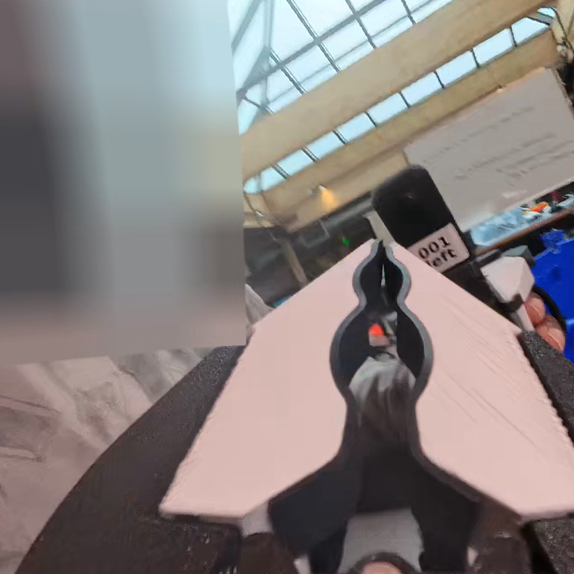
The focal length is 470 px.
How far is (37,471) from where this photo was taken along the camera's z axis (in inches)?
9.42

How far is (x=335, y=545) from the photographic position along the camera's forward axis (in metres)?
0.361

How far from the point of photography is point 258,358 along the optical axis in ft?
0.303

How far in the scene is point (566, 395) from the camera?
0.238ft

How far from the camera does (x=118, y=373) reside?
0.297m

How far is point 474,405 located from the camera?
0.074 m

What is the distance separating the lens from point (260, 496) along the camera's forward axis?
0.067 m

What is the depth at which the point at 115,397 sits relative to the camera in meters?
0.288
